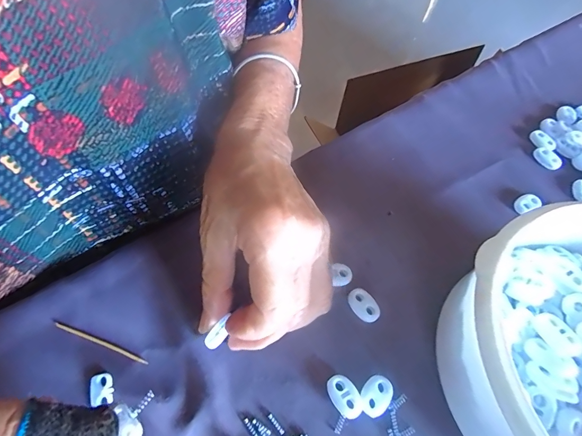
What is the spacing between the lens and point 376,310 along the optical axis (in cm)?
22.8

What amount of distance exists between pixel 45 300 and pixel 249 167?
0.504 feet

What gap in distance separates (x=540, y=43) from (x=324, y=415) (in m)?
0.444

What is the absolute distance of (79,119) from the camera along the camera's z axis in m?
0.167

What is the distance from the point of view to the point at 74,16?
5.53 inches

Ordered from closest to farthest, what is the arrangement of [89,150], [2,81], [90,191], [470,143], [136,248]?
[2,81]
[89,150]
[90,191]
[136,248]
[470,143]

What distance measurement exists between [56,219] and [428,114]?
0.310m

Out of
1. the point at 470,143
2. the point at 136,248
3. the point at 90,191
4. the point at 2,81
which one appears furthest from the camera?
the point at 470,143

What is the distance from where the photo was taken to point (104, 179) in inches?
7.88

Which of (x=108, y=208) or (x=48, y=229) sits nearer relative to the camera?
(x=48, y=229)

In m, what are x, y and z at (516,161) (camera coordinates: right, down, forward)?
(0.194, -0.049, 0.317)

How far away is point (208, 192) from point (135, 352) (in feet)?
0.342

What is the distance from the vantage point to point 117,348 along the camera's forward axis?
20.0cm

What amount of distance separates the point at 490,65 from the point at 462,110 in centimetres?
8.2

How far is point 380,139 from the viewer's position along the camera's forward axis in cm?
30.8

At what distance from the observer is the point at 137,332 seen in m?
0.206

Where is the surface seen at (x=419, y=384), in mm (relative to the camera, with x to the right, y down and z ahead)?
(75, 97, 211)

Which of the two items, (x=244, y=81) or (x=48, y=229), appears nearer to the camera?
(x=48, y=229)

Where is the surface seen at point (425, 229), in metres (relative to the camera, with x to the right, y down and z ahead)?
(0.099, 0.009, 0.268)

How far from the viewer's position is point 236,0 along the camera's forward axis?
221mm

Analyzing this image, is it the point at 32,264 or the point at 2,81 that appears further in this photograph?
the point at 32,264

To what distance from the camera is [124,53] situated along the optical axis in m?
0.164

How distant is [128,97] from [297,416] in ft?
0.646
